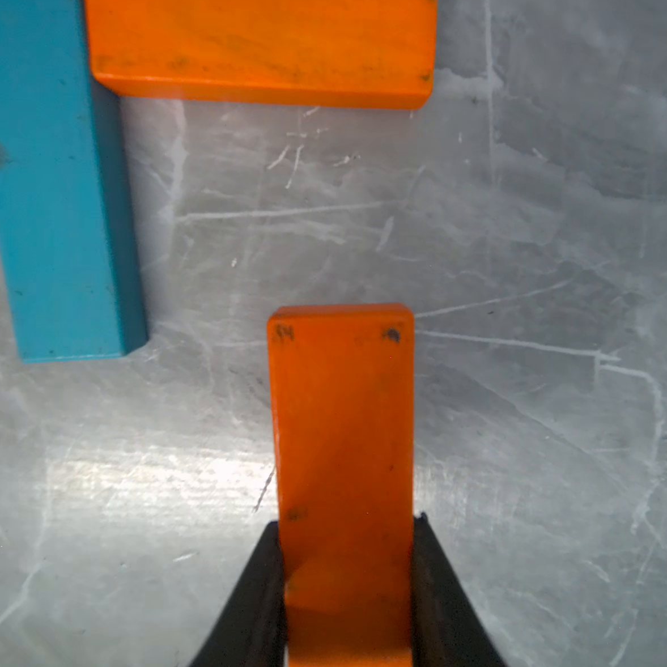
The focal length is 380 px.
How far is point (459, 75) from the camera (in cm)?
11.8
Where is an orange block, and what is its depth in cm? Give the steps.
Position in the image: (273, 47)
Edges: (90, 50), (434, 50)
Size in the image = 434 - 90 = 344 px
True size: about 9.1 cm
Depth = focal length * true size / size in the image = 380 * 9.1 / 344 = 10.1 cm
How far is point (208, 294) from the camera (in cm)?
12.4
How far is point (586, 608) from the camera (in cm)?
15.6
